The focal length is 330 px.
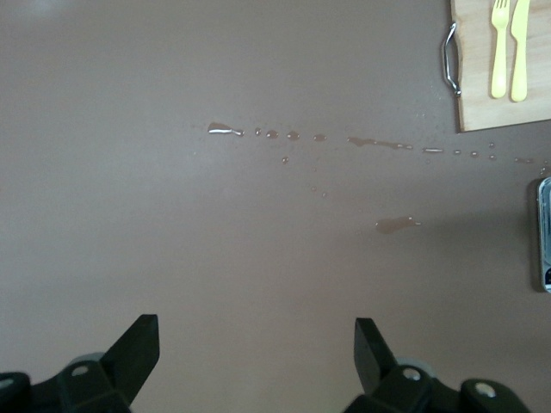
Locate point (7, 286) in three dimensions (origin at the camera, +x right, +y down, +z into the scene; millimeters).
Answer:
(-537, 151, 657)

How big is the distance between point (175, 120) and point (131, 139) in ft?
0.29

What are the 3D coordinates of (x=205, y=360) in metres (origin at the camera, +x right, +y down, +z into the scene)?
(-0.143, 0.295, 0.654)

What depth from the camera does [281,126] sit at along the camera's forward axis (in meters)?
0.58

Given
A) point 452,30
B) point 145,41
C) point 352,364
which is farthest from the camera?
point 352,364

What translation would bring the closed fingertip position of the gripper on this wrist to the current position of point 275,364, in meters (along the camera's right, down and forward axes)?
(0.004, 0.237, 0.481)

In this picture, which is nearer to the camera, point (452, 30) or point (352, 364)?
point (452, 30)

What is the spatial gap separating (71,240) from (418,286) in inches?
26.00

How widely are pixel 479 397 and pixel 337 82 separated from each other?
547 mm

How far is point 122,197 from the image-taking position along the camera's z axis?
0.62m

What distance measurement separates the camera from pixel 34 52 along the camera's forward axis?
590 millimetres

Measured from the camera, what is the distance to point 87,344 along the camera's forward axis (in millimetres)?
665

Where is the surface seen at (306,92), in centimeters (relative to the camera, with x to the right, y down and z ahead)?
(4.9, -20.2, 57.2)

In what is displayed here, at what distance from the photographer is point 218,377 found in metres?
0.66

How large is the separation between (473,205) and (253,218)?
38.9cm

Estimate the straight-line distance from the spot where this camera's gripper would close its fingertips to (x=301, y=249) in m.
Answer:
0.45

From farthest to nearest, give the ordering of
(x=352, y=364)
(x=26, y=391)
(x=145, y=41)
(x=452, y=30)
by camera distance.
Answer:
(x=352, y=364), (x=145, y=41), (x=452, y=30), (x=26, y=391)

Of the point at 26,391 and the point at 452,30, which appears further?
the point at 452,30

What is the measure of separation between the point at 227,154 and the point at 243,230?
0.14 meters

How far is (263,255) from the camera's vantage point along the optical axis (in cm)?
61.7

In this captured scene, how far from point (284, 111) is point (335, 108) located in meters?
0.09

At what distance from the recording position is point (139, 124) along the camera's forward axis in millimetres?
597

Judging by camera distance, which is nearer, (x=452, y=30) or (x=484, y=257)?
(x=452, y=30)

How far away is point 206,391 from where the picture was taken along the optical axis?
66.3 centimetres

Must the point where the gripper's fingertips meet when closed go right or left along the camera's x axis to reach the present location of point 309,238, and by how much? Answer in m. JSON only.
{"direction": "right", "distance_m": 0.067}

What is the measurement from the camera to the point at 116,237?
0.63 m

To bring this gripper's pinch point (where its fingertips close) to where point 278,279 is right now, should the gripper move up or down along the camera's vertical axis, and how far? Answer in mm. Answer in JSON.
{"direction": "down", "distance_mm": 66}
